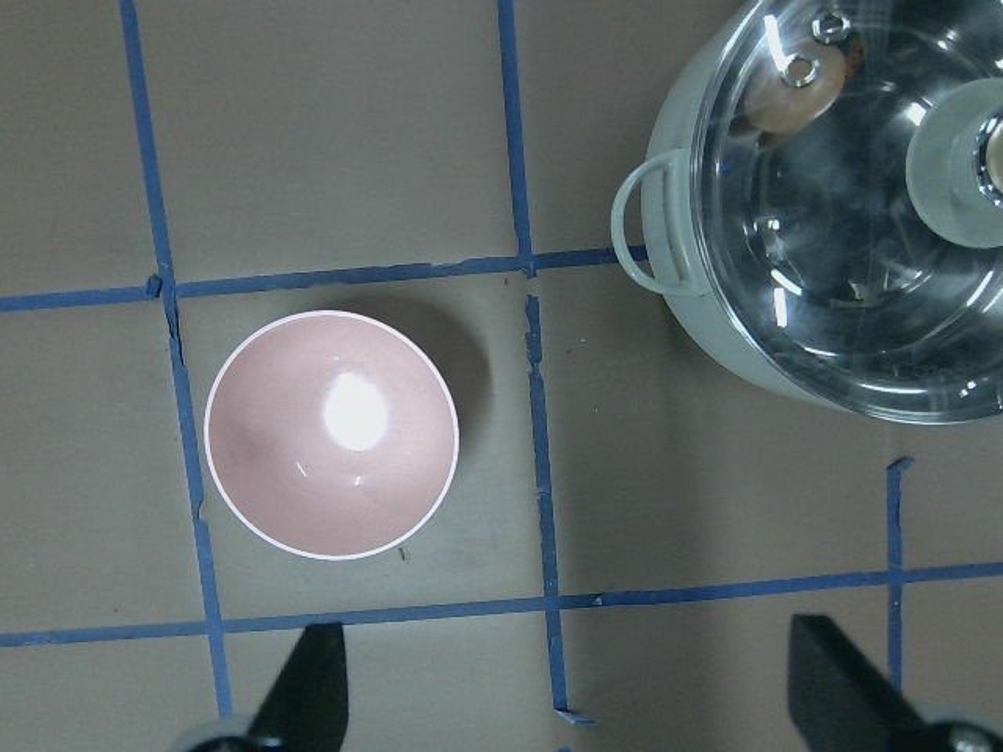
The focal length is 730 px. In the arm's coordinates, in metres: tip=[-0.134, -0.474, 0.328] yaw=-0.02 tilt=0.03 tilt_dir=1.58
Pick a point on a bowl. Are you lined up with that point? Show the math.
Bowl: at (333, 431)
Going straight down, the gripper lands at: (528, 421)
Error right in the image ≈ -0.130 m
Error up in the image ≈ -0.003 m
Image right, in the arm's axes = (cos(yaw), sin(yaw)) = (cos(-0.02), sin(-0.02)) = (1.000, -0.020)
Image up, in the arm's axes = (-sin(yaw), cos(yaw)) = (0.020, 1.000)
Move = error right × image right + error up × image up = -0.130 × (1.000, -0.020) + (-0.003) × (0.020, 1.000) = (-0.130, 0.000) m
Target = tip + move = (-0.134, -0.474) + (-0.130, 0.000) = (-0.264, -0.474) m
Length of the move = √((-0.130)² + 0.000²) = 0.130 m
Lined up (within 0.02 m)? 0.130 ≥ 0.02, so no
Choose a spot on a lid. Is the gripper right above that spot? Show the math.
Lid: at (848, 148)
Going straight down, the gripper lands at: (528, 421)
Error right in the image ≈ 0.189 m
Error up in the image ≈ 0.166 m
Image right, in the arm's axes = (cos(yaw), sin(yaw)) = (cos(-0.02), sin(-0.02)) = (1.000, -0.020)
Image up, in the arm's axes = (-sin(yaw), cos(yaw)) = (0.020, 1.000)
Move = error right × image right + error up × image up = 0.189 × (1.000, -0.020) + 0.166 × (0.020, 1.000) = (0.192, 0.162) m
Target = tip + move = (-0.134, -0.474) + (0.192, 0.162) = (0.058, -0.312) m
Length of the move = √(0.192² + 0.162²) = 0.251 m
Lined up (within 0.02 m)? 0.251 ≥ 0.02, so no
